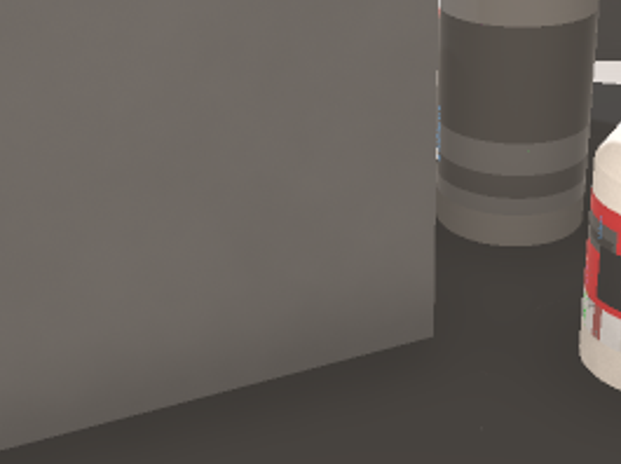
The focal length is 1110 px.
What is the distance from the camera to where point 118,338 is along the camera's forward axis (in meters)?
0.373

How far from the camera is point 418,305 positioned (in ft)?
1.367

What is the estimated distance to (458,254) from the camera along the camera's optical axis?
0.482 metres

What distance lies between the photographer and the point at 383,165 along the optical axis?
384mm

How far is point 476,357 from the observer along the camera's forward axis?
412 mm

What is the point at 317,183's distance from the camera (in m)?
0.377

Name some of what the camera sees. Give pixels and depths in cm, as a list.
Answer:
- bottle (516,55): 44.7 cm

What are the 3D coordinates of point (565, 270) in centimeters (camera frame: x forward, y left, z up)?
(46.7, -10.7, -1.6)

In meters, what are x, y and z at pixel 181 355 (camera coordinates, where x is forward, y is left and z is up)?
(0.385, 0.044, -0.042)

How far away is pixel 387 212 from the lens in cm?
39.3

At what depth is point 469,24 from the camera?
45.0cm
